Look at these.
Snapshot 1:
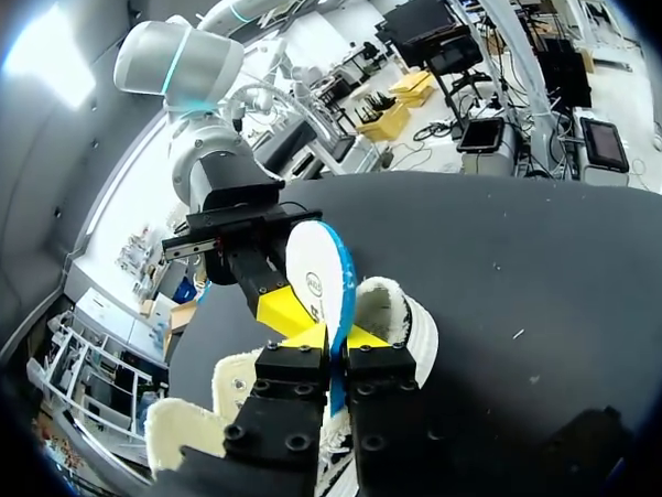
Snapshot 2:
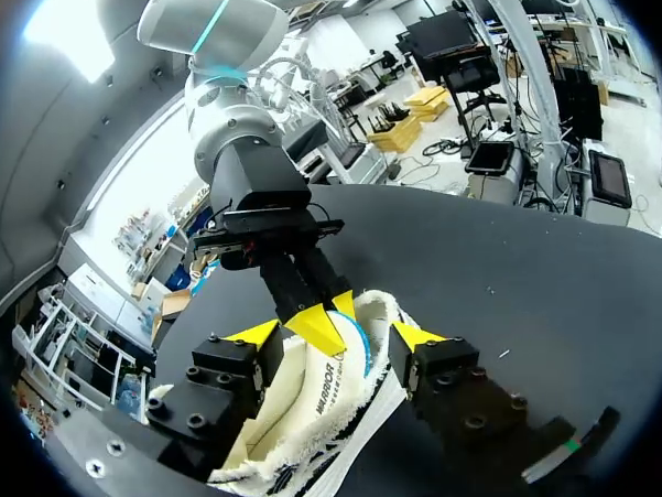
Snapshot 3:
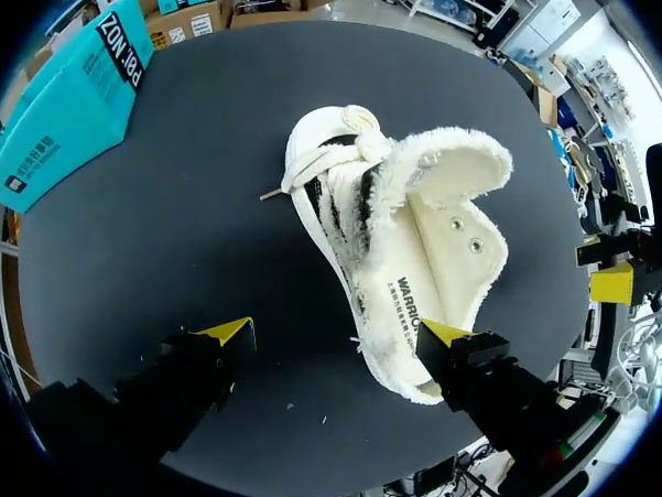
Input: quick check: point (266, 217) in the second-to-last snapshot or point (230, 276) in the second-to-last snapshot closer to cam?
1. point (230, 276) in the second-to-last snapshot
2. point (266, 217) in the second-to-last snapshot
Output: 2
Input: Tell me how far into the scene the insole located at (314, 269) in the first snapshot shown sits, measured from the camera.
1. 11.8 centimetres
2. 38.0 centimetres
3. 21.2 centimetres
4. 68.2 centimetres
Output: 1
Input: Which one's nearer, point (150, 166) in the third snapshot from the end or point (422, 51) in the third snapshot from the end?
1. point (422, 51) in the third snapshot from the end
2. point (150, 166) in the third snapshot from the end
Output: 1
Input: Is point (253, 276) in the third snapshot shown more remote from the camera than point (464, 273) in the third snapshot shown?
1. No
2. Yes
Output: 2
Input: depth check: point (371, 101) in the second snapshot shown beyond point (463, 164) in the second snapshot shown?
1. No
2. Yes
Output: 2
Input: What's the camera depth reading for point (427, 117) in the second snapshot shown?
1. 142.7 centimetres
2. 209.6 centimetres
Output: 2
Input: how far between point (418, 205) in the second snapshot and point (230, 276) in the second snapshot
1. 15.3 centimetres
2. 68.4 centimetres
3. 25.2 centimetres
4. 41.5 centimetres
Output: 4
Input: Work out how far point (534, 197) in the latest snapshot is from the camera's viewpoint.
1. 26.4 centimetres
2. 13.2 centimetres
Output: 1
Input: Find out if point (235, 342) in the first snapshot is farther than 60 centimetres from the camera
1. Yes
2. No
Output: 2
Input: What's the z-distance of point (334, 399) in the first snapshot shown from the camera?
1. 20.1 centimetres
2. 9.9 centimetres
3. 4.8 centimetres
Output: 2
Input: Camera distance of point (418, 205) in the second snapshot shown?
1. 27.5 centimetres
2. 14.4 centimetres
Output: 1
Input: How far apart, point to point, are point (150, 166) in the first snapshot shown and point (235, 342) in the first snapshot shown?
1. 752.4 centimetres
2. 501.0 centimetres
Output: 2
